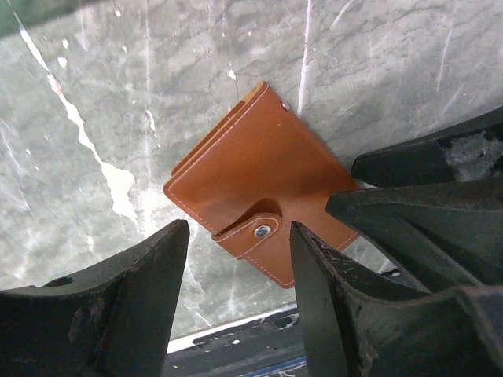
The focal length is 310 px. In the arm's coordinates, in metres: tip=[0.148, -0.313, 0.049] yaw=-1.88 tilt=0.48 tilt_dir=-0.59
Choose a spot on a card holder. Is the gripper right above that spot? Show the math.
Card holder: at (261, 174)
Going straight down, the gripper lands at: (247, 208)
Error right in the picture: about 0.007 m
Error up in the picture: about 0.020 m
Picture right, in the arm's axes = (cos(yaw), sin(yaw)) = (cos(-1.88), sin(-1.88)) = (-0.304, -0.953)
Picture up, in the arm's axes = (-sin(yaw), cos(yaw)) = (0.953, -0.304)
Move = error right * picture right + error up * picture up = 0.007 * (-0.304, -0.953) + 0.020 * (0.953, -0.304) = (0.017, -0.013) m
Target = tip + move = (0.148, -0.313) + (0.017, -0.013) = (0.165, -0.326) m
Distance to move = sqrt(0.017^2 + (-0.013)^2) = 0.021 m
Lined up (within 0.02 m)? 0.021 >= 0.02, so no
